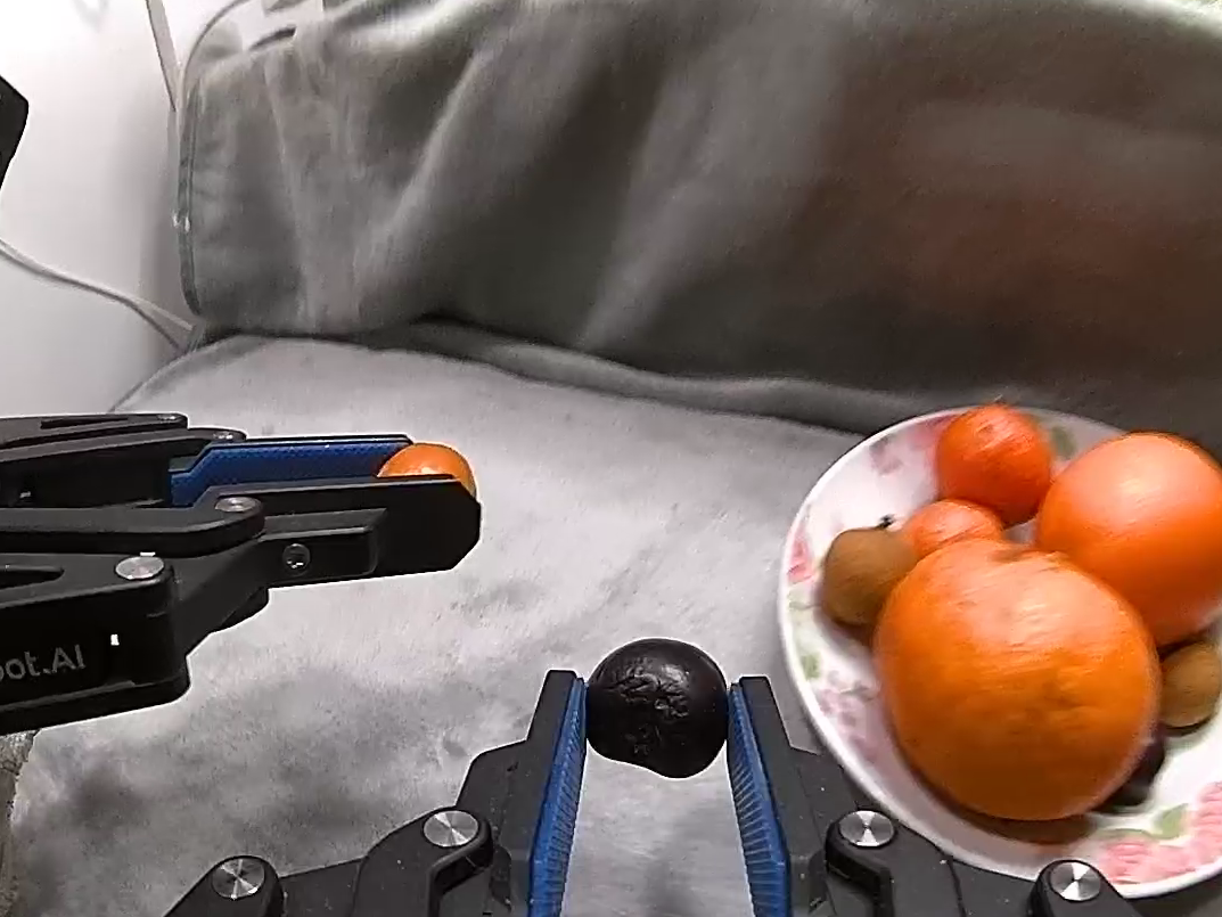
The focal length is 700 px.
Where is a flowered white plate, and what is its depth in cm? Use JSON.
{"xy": [1165, 850], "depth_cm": 11.8}
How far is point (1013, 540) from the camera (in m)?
0.200
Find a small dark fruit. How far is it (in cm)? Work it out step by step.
Position in the image: (653, 695)
Opposite edges: (657, 639), (657, 772)
Size in pixels = 772 − 639 = 133 px
Actual size ≈ 2.4 cm
Distance from the camera = focal length × actual size / size in pixels = 700 × 2.4 / 133 = 12.6 cm
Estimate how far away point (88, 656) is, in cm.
6.4
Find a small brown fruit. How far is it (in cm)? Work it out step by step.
Position in the image: (861, 566)
Opposite edges: (830, 617), (890, 527)
Size in pixels = √((890 − 830)² + (617 − 527)²) = 108 px
Actual size ≈ 2.9 cm
Distance from the camera = focal length × actual size / size in pixels = 700 × 2.9 / 108 = 18.8 cm
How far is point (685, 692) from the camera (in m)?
0.117
